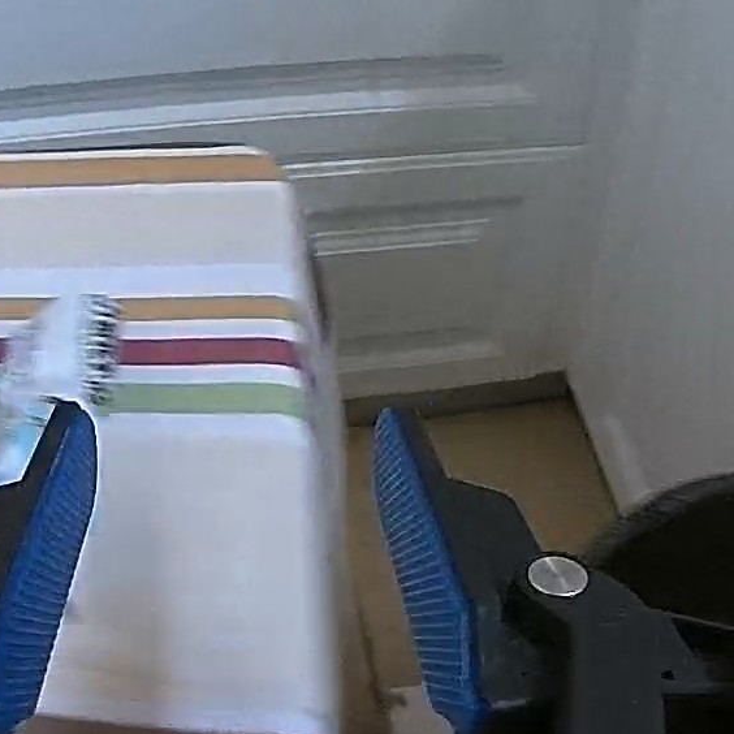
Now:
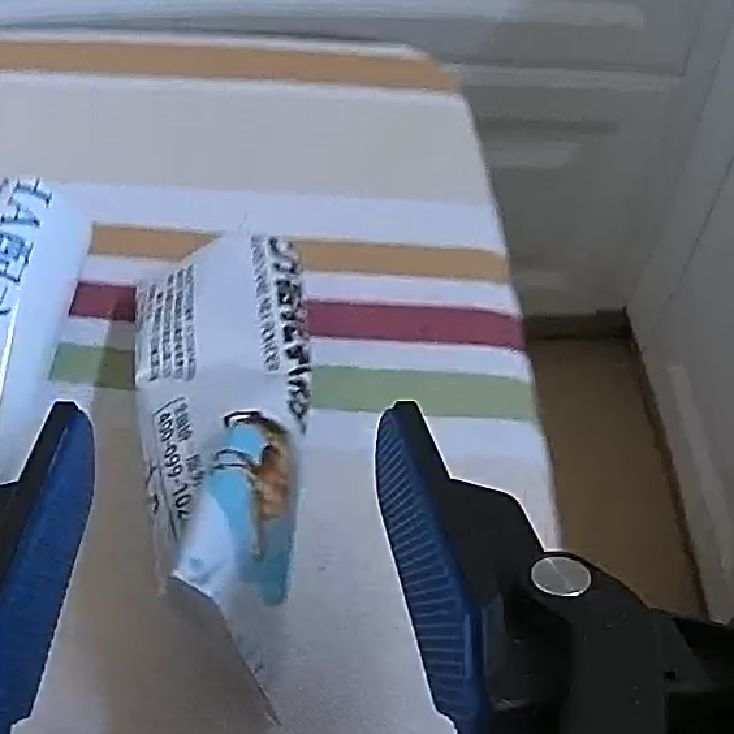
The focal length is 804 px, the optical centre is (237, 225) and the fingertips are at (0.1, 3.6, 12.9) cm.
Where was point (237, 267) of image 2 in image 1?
[69, 315]
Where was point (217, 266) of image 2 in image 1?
[56, 316]
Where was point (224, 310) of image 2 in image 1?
[59, 347]
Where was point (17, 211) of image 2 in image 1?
out of view
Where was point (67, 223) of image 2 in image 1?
out of view
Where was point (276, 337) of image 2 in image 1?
[86, 358]
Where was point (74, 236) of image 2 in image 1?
out of view
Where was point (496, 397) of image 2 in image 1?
[275, 399]
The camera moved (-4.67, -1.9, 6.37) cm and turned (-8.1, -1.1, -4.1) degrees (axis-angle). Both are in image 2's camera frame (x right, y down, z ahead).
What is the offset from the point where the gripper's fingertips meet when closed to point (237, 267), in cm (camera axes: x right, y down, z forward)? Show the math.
Match in image 1: (69, 315)
Lens distortion: small
Corrected for the turn = (69, 315) rotated by (8.1, 1.1, 4.1) degrees = (84, 189)
Shift in x = 84 - 237 = -153 px
Pixels from centre = 84 - 237 = -153 px
Depth = (focal length × move right - pixels from centre × move ahead) / shift = (804 × (-4.67) - (-153) × 6.37) / (-153) = (-3754.68 - (-974.61)) / (-153) = -2780.07 / (-153) = 18.2 cm
Right of the camera = (x - centre x) × depth / focal length = (237 - 237) × 18.2 / 804 = 0.0 cm
Down from the camera = (y - centre y) × depth / focal length = (267 - 225) × 18.2 / 804 = 1.0 cm
From the fingertips = (right, down, depth) - fingertips = (0.0, 1.0, 18.2) - (0.1, 3.6, 12.9) = (-0.1, -2.6, 5.3) cm
Between the fingers? no
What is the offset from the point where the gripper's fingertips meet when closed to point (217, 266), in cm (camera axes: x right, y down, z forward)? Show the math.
Match in image 1: (56, 316)
Lens distortion: small
Corrected for the turn = (56, 316) rotated by (8.1, 1.1, 4.1) degrees = (71, 189)
Shift in x = 71 - 217 = -146 px
Pixels from centre = 71 - 237 = -166 px
Depth = (focal length × move right - pixels from centre × move ahead) / shift = (804 × (-4.67) - (-166) × 6.37) / (-146) = (-3754.68 - (-1057.42)) / (-146) = -2697.26 / (-146) = 18.5 cm
Right of the camera = (x - centre x) × depth / focal length = (217 - 237) × 18.5 / 804 = -0.5 cm
Down from the camera = (y - centre y) × depth / focal length = (266 - 225) × 18.5 / 804 = 0.9 cm
From the fingertips = (right, down, depth) - fingertips = (-0.5, 0.9, 18.5) - (0.1, 3.6, 12.9) = (-0.6, -2.7, 5.6) cm
Between the fingers? no
